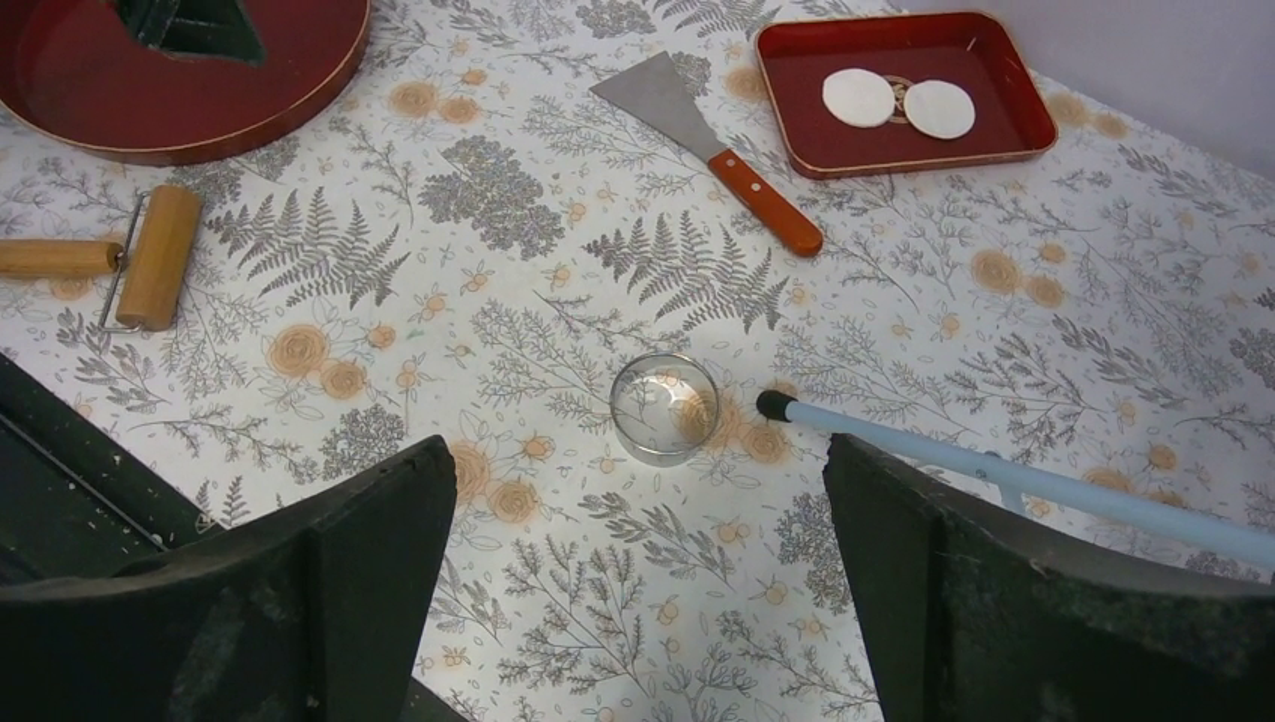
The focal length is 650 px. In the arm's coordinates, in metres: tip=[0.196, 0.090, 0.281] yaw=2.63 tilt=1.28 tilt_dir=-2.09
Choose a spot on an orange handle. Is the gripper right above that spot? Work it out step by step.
Orange handle: at (772, 209)
Where the gripper would land: (626, 575)
Gap right in the picture ≈ 0.108 m
Gap up in the picture ≈ 0.268 m
Picture right, in the arm's axes = (cos(yaw), sin(yaw)) = (cos(2.63), sin(2.63)) = (-0.872, 0.490)
Picture up, in the arm's axes = (-sin(yaw), cos(yaw)) = (-0.490, -0.872)
Move = gap right × picture right + gap up × picture up = 0.108 × (-0.872, 0.490) + 0.268 × (-0.490, -0.872) = (-0.225, -0.181) m
Goal = tip + move = (0.196, 0.090) + (-0.225, -0.181) = (-0.029, -0.091) m
Length of the move = √((-0.225)² + (-0.181)²) = 0.289 m
Lined up (within 0.02 m)? 0.289 ≥ 0.02, so no
